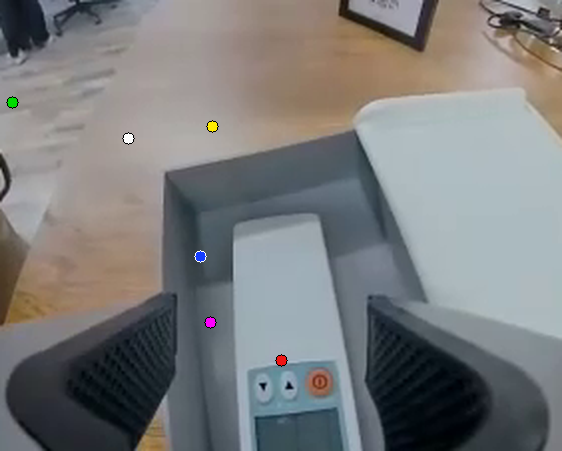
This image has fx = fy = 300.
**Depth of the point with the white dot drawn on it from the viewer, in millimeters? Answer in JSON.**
{"estimate_mm": 281}

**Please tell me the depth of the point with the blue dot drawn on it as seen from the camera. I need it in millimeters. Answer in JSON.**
{"estimate_mm": 215}

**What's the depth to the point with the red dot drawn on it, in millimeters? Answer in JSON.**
{"estimate_mm": 164}

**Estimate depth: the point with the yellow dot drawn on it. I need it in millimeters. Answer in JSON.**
{"estimate_mm": 287}

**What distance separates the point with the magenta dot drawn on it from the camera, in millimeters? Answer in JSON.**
{"estimate_mm": 197}

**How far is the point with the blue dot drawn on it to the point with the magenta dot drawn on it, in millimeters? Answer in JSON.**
{"estimate_mm": 46}

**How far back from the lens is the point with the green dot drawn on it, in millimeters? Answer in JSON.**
{"estimate_mm": 1421}

